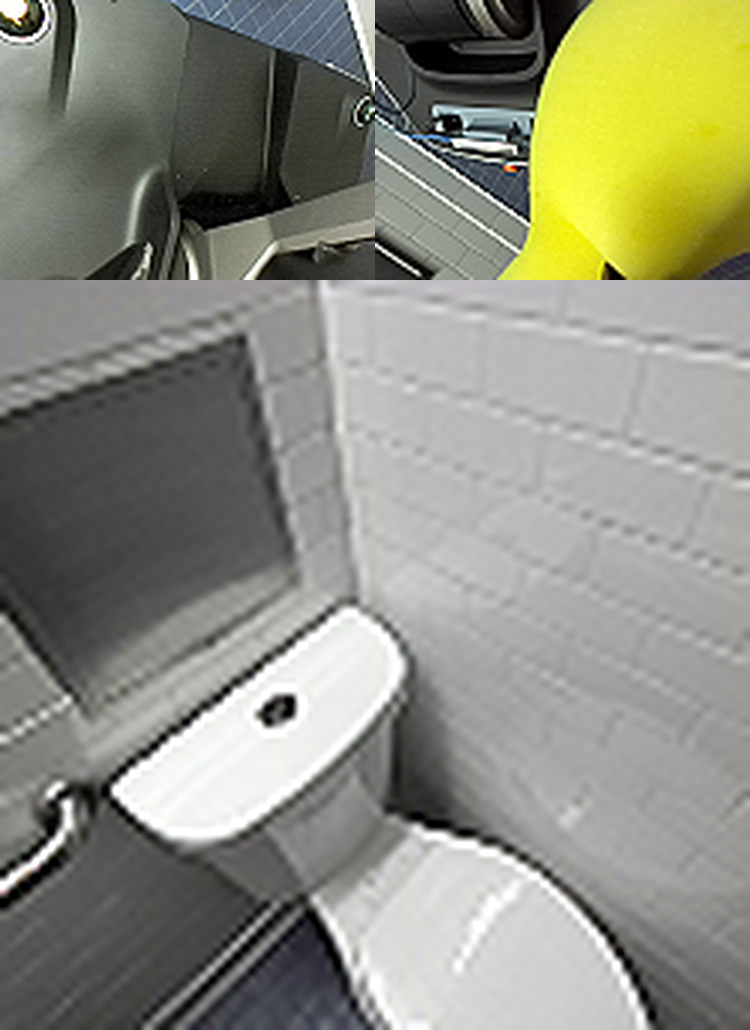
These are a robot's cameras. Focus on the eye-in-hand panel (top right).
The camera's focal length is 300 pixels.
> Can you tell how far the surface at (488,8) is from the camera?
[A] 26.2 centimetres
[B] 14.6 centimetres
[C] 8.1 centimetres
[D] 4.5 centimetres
A
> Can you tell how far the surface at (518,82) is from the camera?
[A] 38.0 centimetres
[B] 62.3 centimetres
A
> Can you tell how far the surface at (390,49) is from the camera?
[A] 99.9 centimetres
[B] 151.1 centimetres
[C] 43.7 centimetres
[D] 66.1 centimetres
C
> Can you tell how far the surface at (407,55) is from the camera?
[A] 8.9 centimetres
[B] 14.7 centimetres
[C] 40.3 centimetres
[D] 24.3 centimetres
C
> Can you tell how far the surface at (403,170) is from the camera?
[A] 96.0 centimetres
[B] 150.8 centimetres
A
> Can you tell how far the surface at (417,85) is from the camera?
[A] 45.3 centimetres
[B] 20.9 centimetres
A
